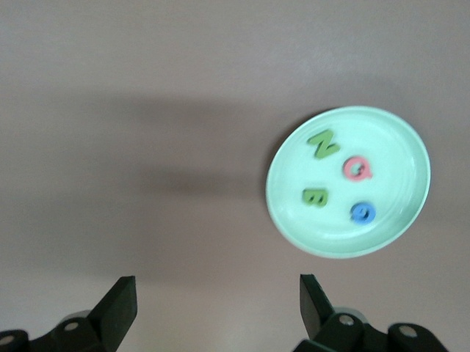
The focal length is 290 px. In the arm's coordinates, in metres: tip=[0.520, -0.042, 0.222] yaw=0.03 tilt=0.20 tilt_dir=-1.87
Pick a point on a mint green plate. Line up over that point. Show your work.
Mint green plate: at (320, 226)
Going straight down, the gripper lands at: (238, 171)
Offset right in the picture ≈ 0.113 m
Offset up in the picture ≈ -0.075 m
Picture right, in the arm's axes = (cos(yaw), sin(yaw)) = (cos(0.03), sin(0.03)) = (1.000, 0.030)
Picture up, in the arm's axes = (-sin(yaw), cos(yaw)) = (-0.030, 1.000)
Move = offset right · picture right + offset up · picture up = 0.113 · (1.000, 0.030) + (-0.075) · (-0.030, 1.000) = (0.115, -0.072) m
Target = tip + move = (0.520, -0.042) + (0.115, -0.072) = (0.635, -0.114) m
Length of the move = √(0.115² + (-0.072)²) = 0.136 m
Lined up already (within 0.02 m)? 0.136 ≥ 0.02, so no
